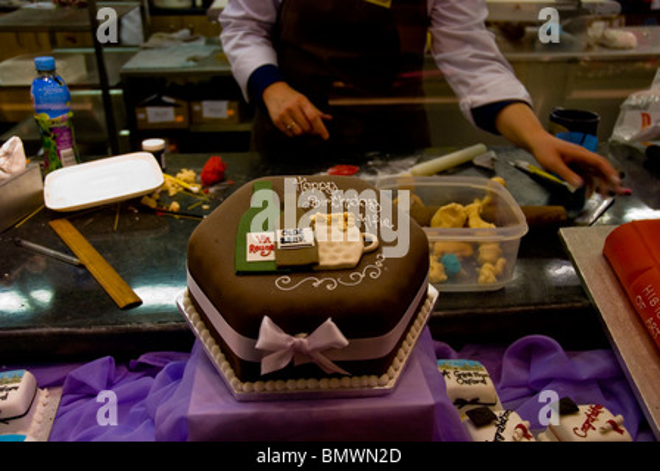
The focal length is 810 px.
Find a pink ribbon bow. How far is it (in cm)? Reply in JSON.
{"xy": [298, 346], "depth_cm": 81.5}
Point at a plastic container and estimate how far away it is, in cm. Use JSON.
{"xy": [466, 240], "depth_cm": 105.1}
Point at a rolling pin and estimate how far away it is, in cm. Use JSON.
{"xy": [488, 215], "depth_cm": 115.6}
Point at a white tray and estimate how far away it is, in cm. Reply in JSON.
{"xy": [102, 181], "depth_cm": 130.0}
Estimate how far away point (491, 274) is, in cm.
107.2
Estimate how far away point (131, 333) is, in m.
1.01
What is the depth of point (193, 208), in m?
1.30
